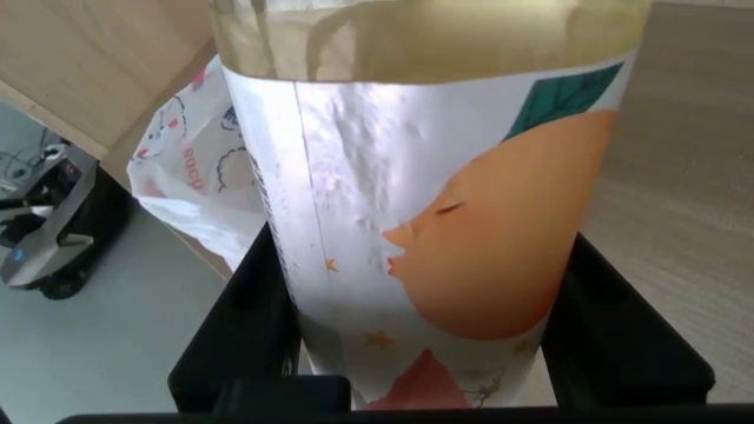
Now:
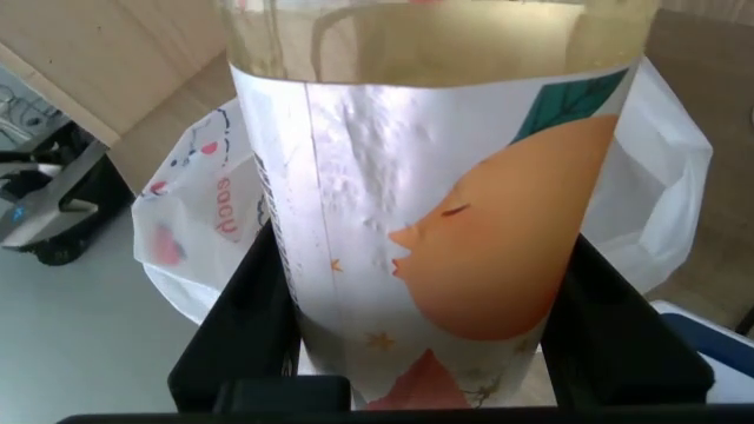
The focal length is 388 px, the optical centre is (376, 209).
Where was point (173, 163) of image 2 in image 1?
[150, 136]
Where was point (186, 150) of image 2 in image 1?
[158, 126]
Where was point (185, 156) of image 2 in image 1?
[157, 130]
